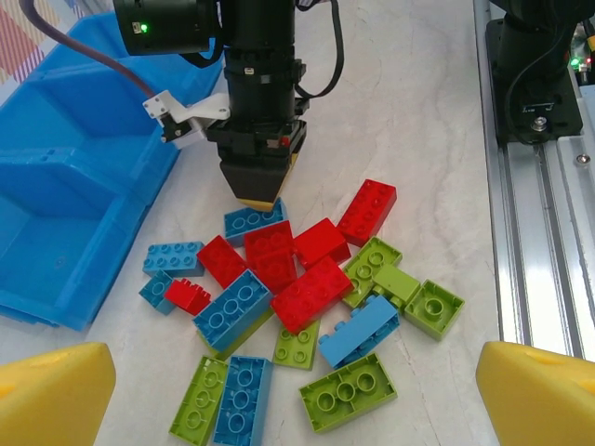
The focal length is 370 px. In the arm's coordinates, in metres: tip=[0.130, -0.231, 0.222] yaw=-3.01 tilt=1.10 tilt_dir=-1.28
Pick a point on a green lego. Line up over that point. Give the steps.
Green lego: pixel (360, 386)
Going straight down, the gripper lands at: (381, 440)
Gap right in the image ≈ -0.008 m
Gap up in the image ≈ 0.032 m
Image right, in the arm's axes = (cos(yaw), sin(yaw)) = (cos(-3.01), sin(-3.01)) = (-0.991, -0.131)
Image up, in the arm's axes = (-sin(yaw), cos(yaw)) = (0.131, -0.991)
Move = gap right · image right + gap up · image up = -0.008 · (-0.991, -0.131) + 0.032 · (0.131, -0.991) = (0.012, -0.031) m
Target = tip + move = (0.130, -0.231) + (0.012, -0.031) = (0.142, -0.262) m
Distance to move = √(0.012² + (-0.031)²) = 0.033 m
Already lined up (within 0.02 m)? 0.033 ≥ 0.02, so no
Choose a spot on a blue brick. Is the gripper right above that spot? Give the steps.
Blue brick: pixel (243, 409)
Going straight down, the gripper lands at: (381, 440)
Gap right in the image ≈ -0.097 m
Gap up in the image ≈ 0.021 m
Image right, in the arm's axes = (cos(yaw), sin(yaw)) = (cos(-3.01), sin(-3.01)) = (-0.991, -0.131)
Image up, in the arm's axes = (-sin(yaw), cos(yaw)) = (0.131, -0.991)
Move = gap right · image right + gap up · image up = -0.097 · (-0.991, -0.131) + 0.021 · (0.131, -0.991) = (0.099, -0.008) m
Target = tip + move = (0.130, -0.231) + (0.099, -0.008) = (0.229, -0.239) m
Distance to move = √(0.099² + (-0.008)²) = 0.099 m
Lined up (within 0.02 m)? 0.099 ≥ 0.02, so no
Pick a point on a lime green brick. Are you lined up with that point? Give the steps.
Lime green brick: pixel (192, 425)
Going straight down, the gripper lands at: (381, 440)
Gap right in the image ≈ -0.145 m
Gap up in the image ≈ 0.013 m
Image right, in the arm's axes = (cos(yaw), sin(yaw)) = (cos(-3.01), sin(-3.01)) = (-0.991, -0.131)
Image up, in the arm's axes = (-sin(yaw), cos(yaw)) = (0.131, -0.991)
Move = gap right · image right + gap up · image up = -0.145 · (-0.991, -0.131) + 0.013 · (0.131, -0.991) = (0.145, 0.006) m
Target = tip + move = (0.130, -0.231) + (0.145, 0.006) = (0.275, -0.225) m
Distance to move = √(0.145² + 0.006²) = 0.145 m
Lined up (within 0.02 m)? 0.145 ≥ 0.02, so no
